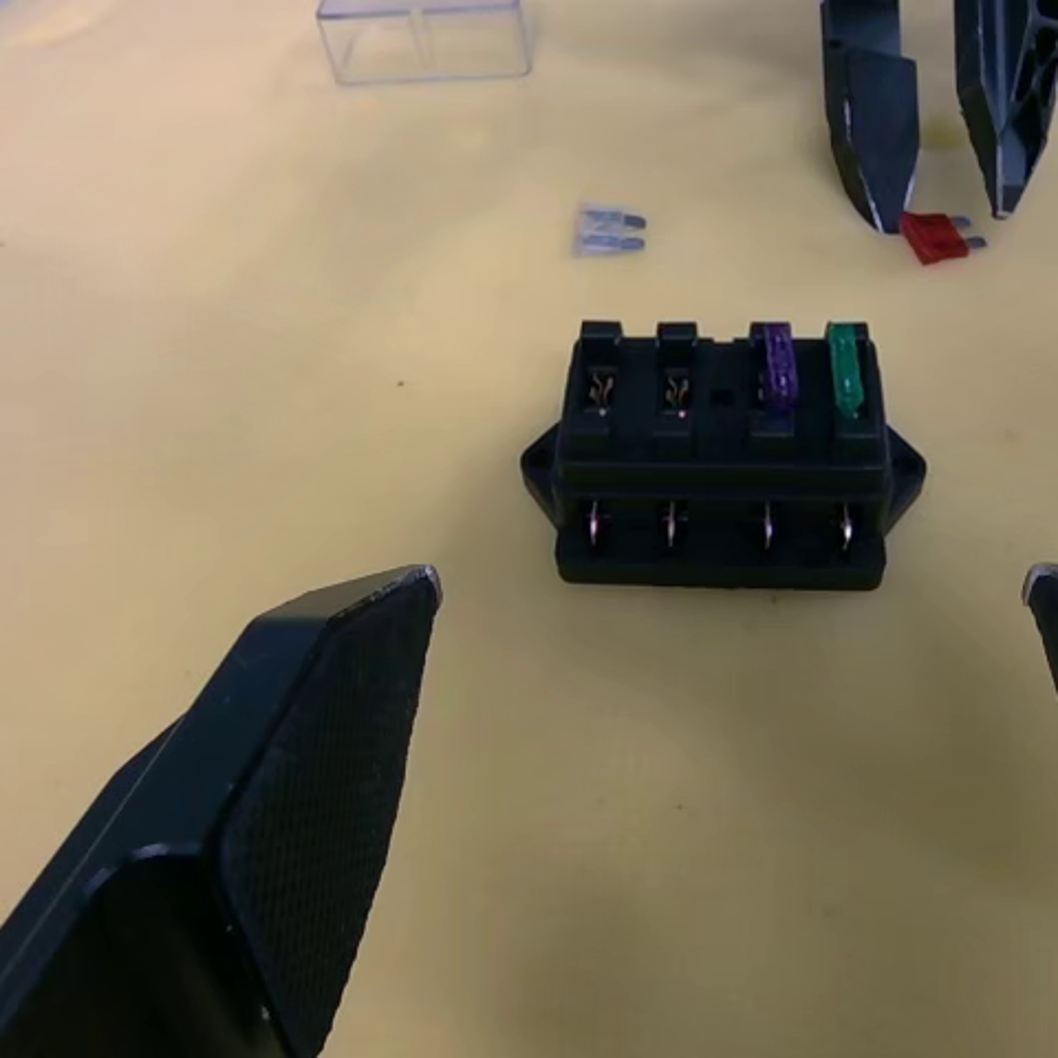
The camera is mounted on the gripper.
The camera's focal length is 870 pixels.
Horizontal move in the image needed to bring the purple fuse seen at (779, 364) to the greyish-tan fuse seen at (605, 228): left.
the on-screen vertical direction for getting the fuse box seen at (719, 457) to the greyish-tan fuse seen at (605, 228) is up
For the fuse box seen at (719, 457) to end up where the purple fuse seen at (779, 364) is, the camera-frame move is 0.4 inches right, 0.7 inches up and 0.0 inches forward.
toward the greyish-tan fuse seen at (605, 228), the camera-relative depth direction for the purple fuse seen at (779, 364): farther
